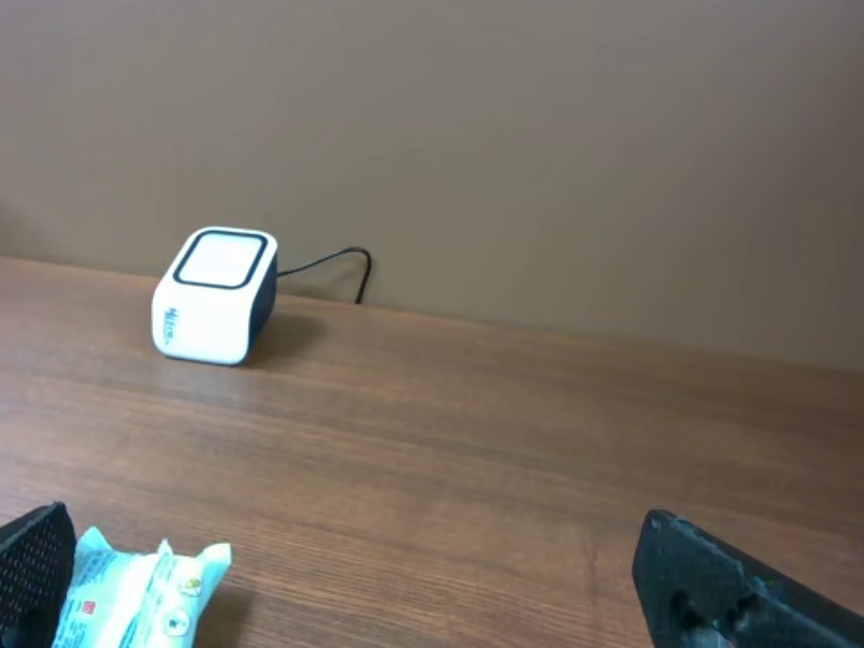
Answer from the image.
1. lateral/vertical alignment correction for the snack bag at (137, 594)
left 3.8in; down 5.8in
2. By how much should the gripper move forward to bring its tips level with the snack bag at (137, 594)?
4.4in
